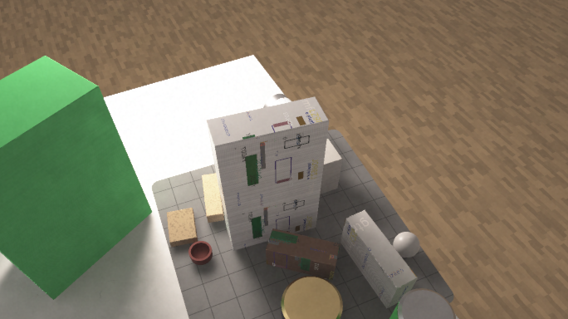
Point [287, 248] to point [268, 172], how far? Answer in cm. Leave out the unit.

13.1

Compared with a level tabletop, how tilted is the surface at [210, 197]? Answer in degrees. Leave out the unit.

0

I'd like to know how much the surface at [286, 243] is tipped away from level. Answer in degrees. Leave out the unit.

0

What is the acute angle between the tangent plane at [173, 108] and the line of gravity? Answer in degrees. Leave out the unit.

90

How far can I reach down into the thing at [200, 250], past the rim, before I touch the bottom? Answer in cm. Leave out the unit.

1.1

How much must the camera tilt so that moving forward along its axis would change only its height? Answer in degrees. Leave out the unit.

42

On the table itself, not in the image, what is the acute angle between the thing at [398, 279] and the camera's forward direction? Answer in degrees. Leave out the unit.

28

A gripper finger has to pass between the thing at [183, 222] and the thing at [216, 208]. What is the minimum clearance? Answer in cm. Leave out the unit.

2.1

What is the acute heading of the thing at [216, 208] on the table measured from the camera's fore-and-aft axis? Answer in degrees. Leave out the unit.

12

